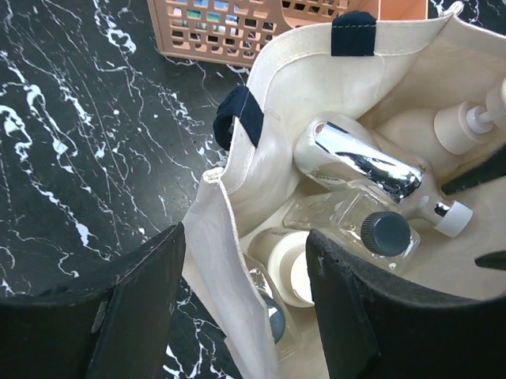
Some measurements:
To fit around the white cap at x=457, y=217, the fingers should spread 1.9 centimeters.
